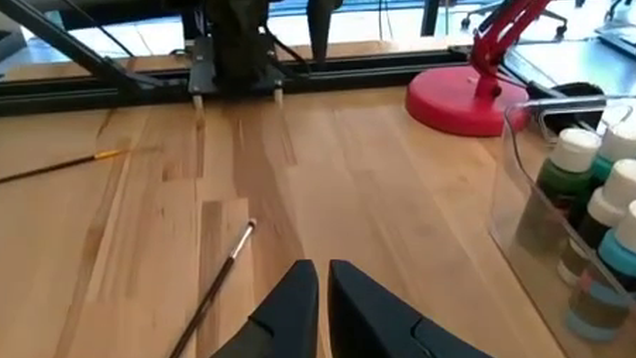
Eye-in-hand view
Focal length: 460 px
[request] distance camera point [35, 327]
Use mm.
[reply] 315 millimetres.
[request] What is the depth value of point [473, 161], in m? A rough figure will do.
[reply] It's roughly 0.50 metres from the lens.
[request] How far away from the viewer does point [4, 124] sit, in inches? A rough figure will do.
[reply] It's roughly 22 inches from the lens.
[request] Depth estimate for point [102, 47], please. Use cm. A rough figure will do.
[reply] Roughly 77 centimetres from the viewpoint.
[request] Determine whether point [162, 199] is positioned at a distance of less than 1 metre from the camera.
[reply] yes
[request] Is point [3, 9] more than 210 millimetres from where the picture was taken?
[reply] yes
